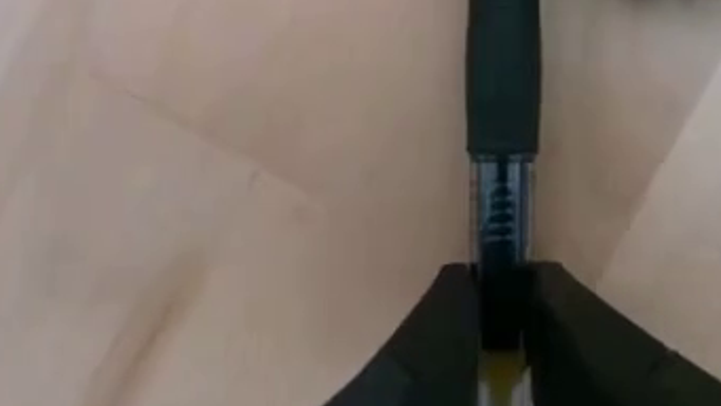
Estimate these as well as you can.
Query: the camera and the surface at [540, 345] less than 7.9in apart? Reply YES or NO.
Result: YES
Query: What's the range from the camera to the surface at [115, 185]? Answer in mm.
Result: Estimated at 114mm.
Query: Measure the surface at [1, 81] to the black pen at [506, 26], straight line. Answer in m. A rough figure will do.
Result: About 0.08m.
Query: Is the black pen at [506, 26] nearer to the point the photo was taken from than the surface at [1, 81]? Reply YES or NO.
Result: YES
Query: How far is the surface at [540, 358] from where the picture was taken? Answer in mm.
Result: Depth: 87mm.
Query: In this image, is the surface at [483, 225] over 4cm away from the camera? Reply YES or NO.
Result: YES
